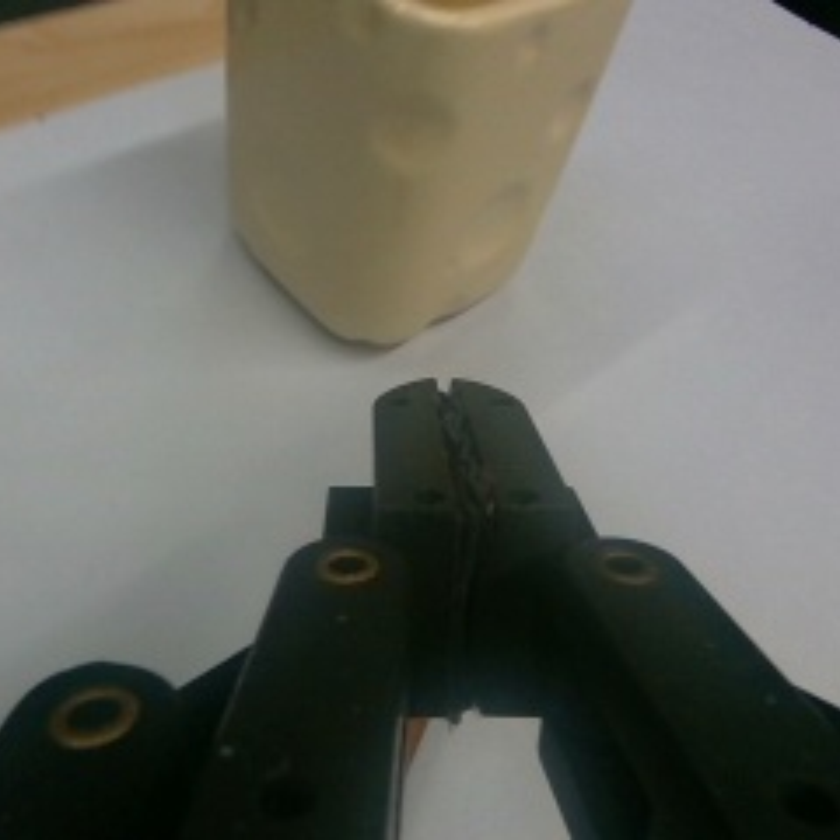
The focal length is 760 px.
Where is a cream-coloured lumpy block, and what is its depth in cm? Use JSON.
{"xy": [411, 99], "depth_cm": 16.8}
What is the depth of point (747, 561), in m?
0.221
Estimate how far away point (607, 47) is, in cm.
19.2
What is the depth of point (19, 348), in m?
0.228
